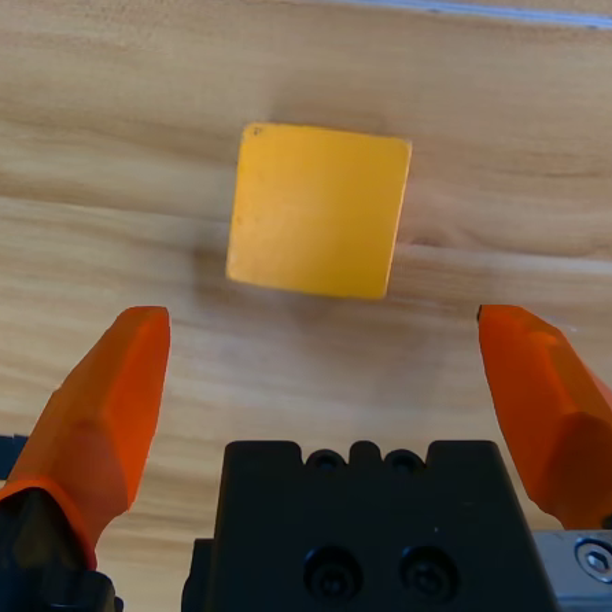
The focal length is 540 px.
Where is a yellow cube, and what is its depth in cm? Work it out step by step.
Position in the image: (317, 210)
Opposite edges: (233, 199), (399, 222)
Apparent size = √((399 - 233)² + (222 - 199)²) = 168 px
Actual size ≈ 3.9 cm
Depth = focal length · actual size / apparent size = 540 · 3.9 / 168 = 12.5 cm
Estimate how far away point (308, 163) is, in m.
0.12
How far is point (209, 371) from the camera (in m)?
0.18
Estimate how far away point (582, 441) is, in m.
0.10
